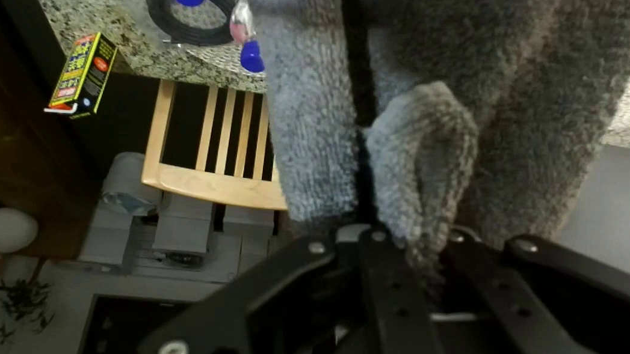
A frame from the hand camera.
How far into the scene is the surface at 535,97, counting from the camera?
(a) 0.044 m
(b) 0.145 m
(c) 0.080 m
(b)
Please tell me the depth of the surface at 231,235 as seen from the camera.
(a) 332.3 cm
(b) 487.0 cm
(a)
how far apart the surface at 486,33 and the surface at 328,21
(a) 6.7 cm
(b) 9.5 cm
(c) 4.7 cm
(c)
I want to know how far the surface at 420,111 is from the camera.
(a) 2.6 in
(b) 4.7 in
(b)
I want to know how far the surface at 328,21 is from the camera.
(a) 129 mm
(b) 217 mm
(a)
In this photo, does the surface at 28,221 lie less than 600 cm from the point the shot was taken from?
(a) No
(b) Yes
(b)
